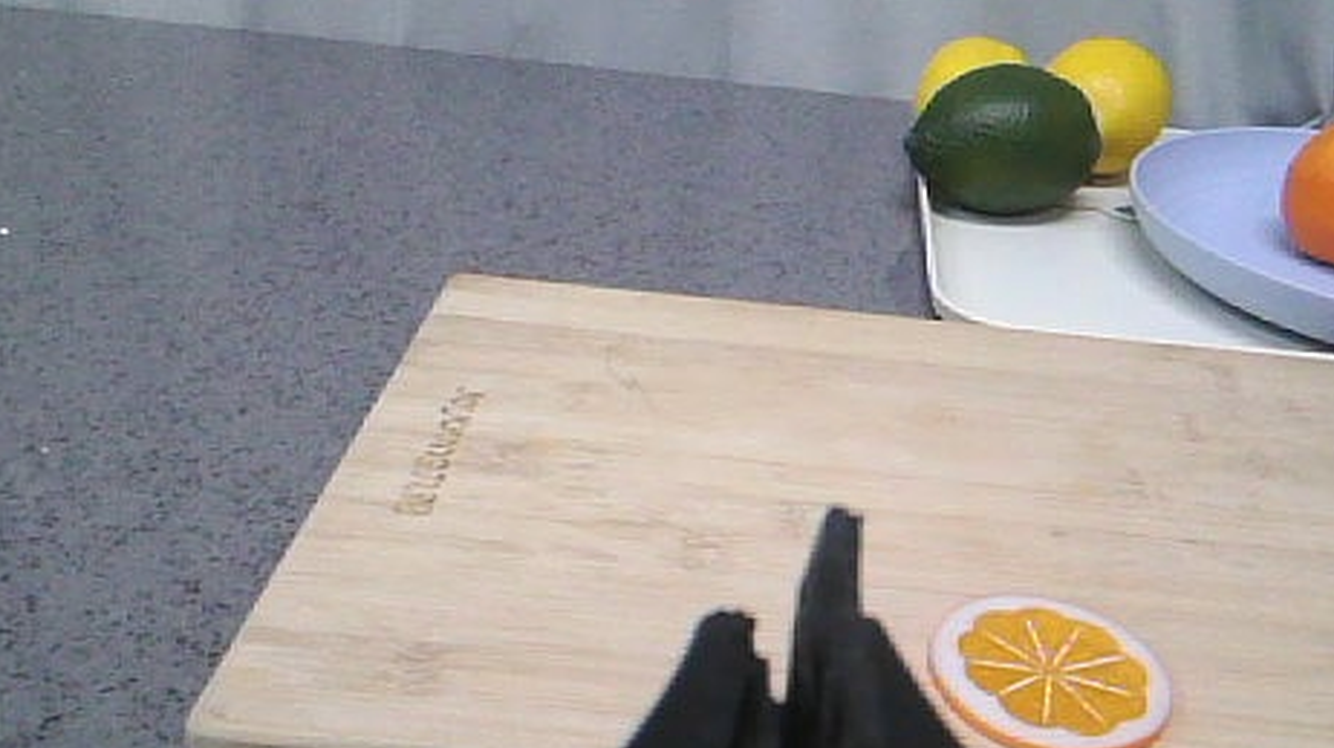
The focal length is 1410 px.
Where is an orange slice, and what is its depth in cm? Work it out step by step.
Location: (1038, 674)
Endpoints: (933, 650), (1171, 709)
Apparent size = sqrt((1171 - 933)^2 + (709 - 650)^2) = 245 px
True size: about 5.8 cm
Distance from the camera = focal length * true size / apparent size = 1410 * 5.8 / 245 = 33.4 cm
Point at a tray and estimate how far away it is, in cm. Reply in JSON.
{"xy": [1075, 270], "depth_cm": 61.7}
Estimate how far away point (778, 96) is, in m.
0.801
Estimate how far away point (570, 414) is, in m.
0.438
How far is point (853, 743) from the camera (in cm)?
9.5
